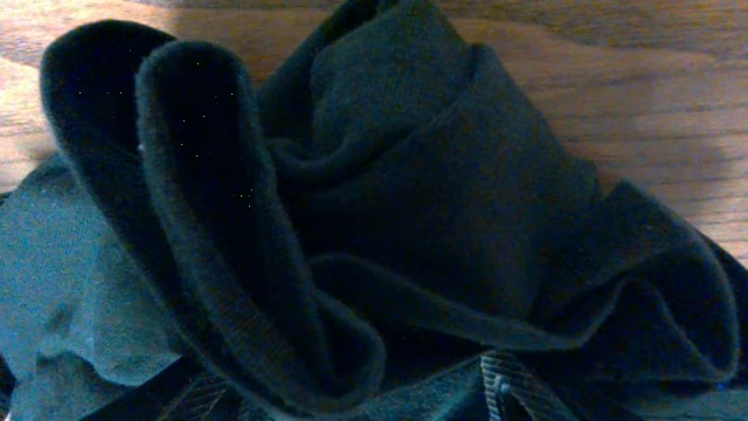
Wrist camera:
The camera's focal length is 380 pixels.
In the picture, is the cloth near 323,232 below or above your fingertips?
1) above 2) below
1

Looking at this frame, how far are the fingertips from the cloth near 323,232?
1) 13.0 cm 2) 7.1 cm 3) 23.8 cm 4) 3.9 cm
4

